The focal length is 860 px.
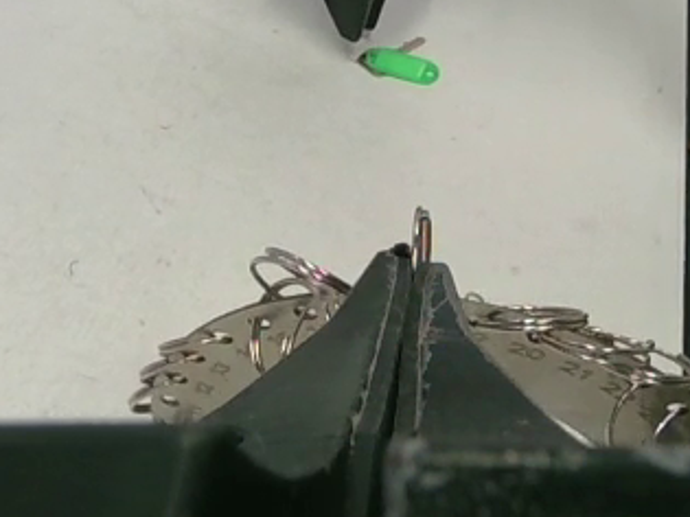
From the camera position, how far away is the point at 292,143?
1.696 feet

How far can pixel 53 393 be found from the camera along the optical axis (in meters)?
0.416

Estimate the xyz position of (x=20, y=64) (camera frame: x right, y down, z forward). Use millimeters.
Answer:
(-200, -121, 550)

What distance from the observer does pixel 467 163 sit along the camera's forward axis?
20.14 inches

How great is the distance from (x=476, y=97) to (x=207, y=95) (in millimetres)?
170

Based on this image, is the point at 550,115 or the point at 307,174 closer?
the point at 307,174

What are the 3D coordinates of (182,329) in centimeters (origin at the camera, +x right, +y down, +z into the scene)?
(-7.8, 3.4, 43.8)

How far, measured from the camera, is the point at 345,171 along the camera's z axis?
19.86 inches

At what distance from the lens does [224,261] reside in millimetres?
464

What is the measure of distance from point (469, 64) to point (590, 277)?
182mm

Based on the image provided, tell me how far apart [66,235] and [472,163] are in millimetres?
229

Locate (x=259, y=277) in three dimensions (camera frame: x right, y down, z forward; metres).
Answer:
(-0.043, 0.009, 0.454)

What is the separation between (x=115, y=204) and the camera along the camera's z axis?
1.590 feet

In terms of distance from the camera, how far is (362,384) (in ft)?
0.301

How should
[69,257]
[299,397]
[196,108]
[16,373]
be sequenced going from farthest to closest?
[196,108]
[69,257]
[16,373]
[299,397]

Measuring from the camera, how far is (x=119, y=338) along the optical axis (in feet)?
1.426

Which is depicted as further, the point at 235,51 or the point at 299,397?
the point at 235,51

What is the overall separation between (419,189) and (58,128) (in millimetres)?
214

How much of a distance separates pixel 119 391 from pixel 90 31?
0.267m

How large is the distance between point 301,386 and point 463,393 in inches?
0.66

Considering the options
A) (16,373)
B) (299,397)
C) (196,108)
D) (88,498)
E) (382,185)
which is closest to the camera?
(88,498)

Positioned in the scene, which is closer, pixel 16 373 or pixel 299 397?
pixel 299 397

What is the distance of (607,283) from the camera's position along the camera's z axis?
0.461 meters
